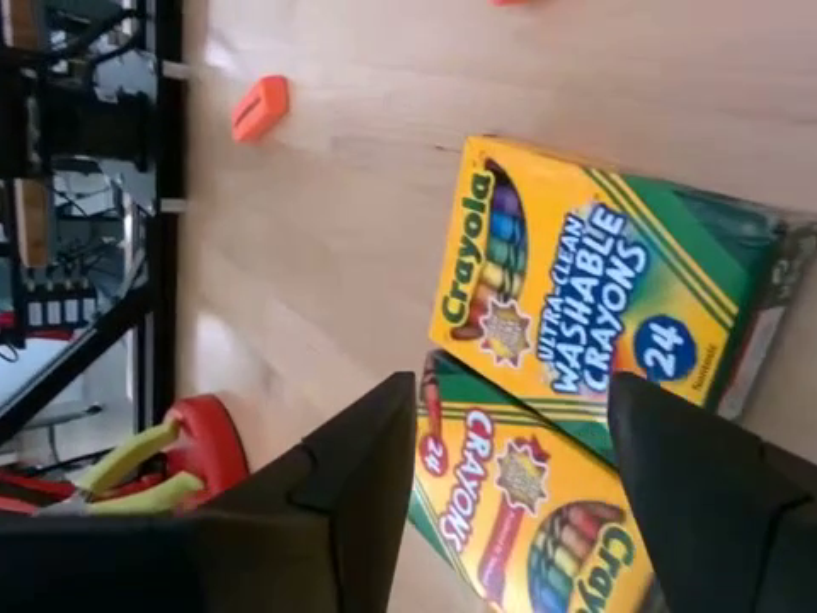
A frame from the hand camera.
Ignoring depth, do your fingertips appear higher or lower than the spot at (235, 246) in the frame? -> lower
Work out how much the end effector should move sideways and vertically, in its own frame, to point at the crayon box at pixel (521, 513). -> right: 0.2 in, then down: 2.5 in
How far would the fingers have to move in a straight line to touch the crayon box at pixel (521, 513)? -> around 2.9 in
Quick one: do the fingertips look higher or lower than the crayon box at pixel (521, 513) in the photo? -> higher
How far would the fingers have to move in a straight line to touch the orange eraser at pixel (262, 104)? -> around 10.9 in
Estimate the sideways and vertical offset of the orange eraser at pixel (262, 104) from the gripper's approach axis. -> left: 5.1 in, then up: 2.0 in
